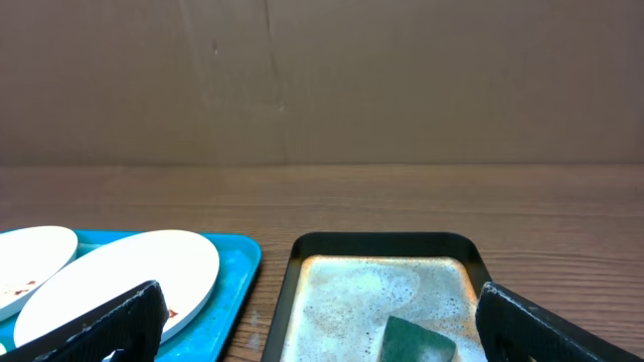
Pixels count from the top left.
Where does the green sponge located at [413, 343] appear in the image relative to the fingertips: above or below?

Below

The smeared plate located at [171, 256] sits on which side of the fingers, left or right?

Left

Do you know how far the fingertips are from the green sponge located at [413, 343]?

~7.3 in

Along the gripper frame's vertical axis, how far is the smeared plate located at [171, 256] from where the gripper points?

Down by 7.0 in

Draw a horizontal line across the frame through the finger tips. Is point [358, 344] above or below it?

Below

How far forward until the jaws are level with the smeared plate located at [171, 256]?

~9.7 in

